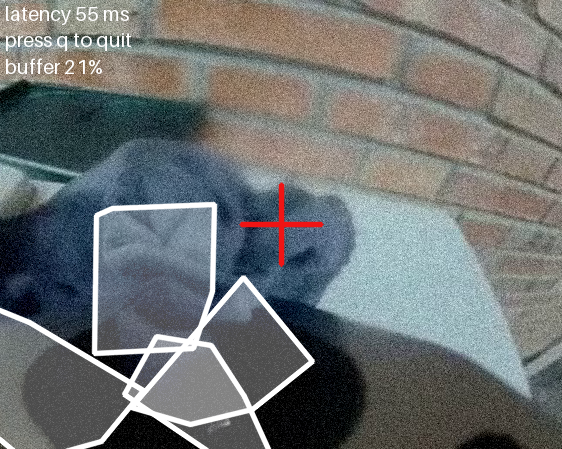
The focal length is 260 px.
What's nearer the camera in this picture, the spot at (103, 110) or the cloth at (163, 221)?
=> That's the cloth at (163, 221).
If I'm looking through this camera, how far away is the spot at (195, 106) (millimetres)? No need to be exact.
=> It's about 232 millimeters away.
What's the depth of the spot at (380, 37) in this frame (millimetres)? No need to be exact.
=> Maybe 202 millimeters.
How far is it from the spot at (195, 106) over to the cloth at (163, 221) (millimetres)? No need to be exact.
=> That's roughly 198 millimeters.
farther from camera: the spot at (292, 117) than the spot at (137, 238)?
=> Yes.
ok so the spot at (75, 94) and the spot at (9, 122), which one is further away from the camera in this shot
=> The spot at (75, 94) is more distant.
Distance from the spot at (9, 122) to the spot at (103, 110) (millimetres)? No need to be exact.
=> Just about 96 millimeters.
